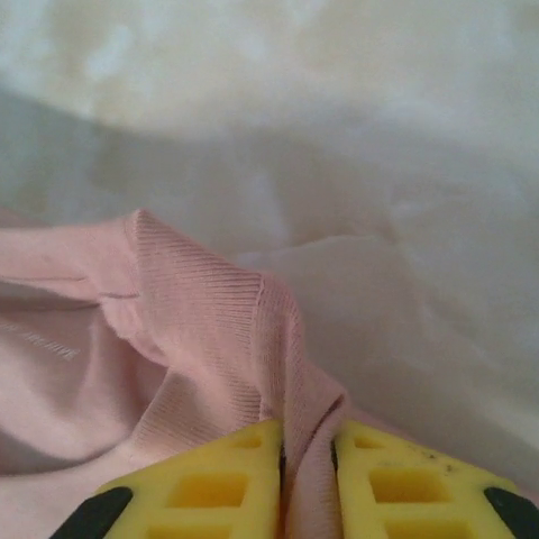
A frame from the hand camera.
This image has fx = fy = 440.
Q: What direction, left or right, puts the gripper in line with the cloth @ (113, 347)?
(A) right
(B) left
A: (B) left
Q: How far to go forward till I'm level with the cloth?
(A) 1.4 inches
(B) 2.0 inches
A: (B) 2.0 inches
